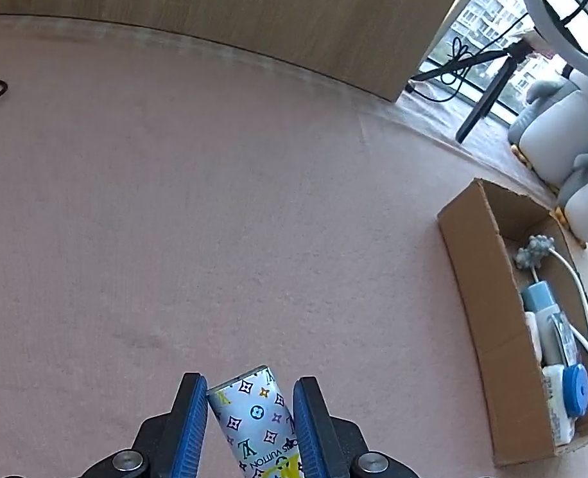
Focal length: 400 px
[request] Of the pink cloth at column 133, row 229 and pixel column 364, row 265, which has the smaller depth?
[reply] The pink cloth at column 133, row 229.
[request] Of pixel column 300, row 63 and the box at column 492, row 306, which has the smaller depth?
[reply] The box at column 492, row 306.
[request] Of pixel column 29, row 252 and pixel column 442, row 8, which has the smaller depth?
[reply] Pixel column 29, row 252.
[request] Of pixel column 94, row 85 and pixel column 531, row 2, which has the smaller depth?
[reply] Pixel column 94, row 85.
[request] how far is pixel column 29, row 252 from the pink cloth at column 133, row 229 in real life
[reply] ~2.8 inches.
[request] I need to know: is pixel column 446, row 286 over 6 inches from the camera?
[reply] Yes.
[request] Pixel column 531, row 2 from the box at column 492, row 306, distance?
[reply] ~16.9 inches.
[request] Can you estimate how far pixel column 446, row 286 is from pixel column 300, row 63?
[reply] ~12.1 inches.
